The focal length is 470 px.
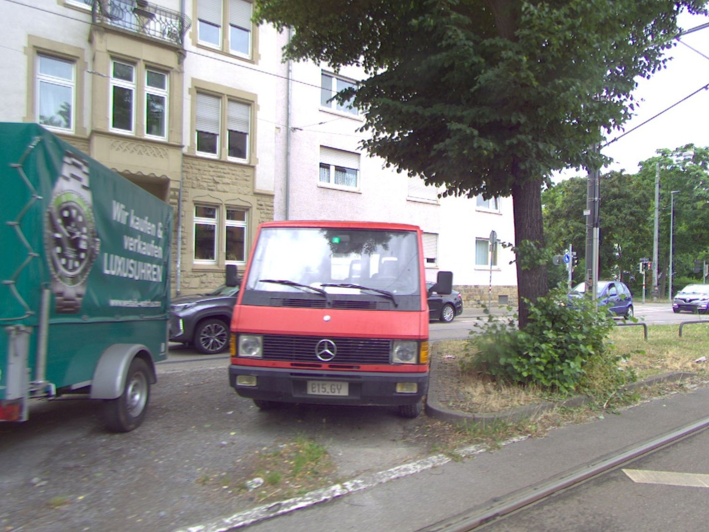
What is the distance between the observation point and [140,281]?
16.5ft

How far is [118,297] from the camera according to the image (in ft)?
14.7

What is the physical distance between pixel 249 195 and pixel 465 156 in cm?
1244

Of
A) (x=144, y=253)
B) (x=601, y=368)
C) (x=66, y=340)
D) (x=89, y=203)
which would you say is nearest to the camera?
(x=66, y=340)

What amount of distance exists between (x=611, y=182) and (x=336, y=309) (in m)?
42.7

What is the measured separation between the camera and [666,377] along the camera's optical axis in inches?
247

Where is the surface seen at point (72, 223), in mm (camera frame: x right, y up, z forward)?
(-2171, 316, 3719)

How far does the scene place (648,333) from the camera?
10.7 metres

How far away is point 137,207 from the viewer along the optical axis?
5057mm

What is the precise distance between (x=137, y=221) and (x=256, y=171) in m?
12.5

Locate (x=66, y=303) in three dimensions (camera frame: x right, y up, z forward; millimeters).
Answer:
(-2194, -274, 3660)

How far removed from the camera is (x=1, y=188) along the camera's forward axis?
3207 mm

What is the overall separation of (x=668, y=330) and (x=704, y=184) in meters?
31.6

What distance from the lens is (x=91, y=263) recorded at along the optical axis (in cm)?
408

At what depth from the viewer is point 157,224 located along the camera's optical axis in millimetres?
5435

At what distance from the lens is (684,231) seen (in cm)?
3899

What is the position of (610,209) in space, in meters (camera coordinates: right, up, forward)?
(22.07, 4.69, 39.49)

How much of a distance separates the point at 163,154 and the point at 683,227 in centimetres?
4059

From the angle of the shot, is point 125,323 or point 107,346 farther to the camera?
point 125,323

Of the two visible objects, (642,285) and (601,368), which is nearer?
(601,368)

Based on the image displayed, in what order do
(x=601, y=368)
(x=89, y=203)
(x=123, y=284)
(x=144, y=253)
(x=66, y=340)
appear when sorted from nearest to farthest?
(x=66, y=340)
(x=89, y=203)
(x=123, y=284)
(x=144, y=253)
(x=601, y=368)

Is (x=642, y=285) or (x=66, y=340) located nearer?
(x=66, y=340)

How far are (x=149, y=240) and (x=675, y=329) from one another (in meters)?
12.1
